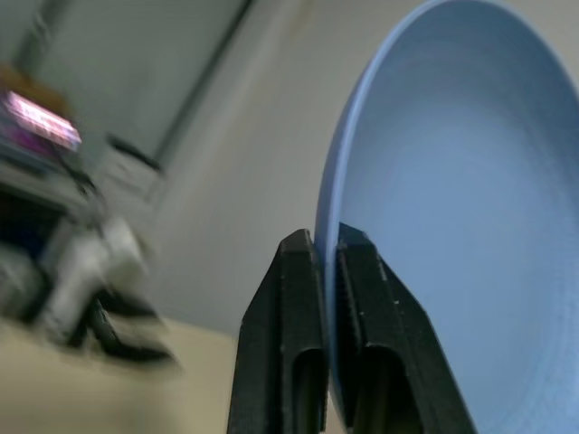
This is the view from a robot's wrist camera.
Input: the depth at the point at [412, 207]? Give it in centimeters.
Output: 12.8 centimeters
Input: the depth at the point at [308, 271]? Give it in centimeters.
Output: 7.0 centimeters
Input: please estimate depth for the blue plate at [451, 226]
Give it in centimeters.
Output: 14.0 centimeters
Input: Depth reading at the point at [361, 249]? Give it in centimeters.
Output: 7.5 centimeters
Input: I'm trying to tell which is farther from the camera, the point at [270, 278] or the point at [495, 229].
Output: The point at [495, 229]
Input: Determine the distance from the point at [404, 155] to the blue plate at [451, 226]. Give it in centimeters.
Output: 3.6 centimeters
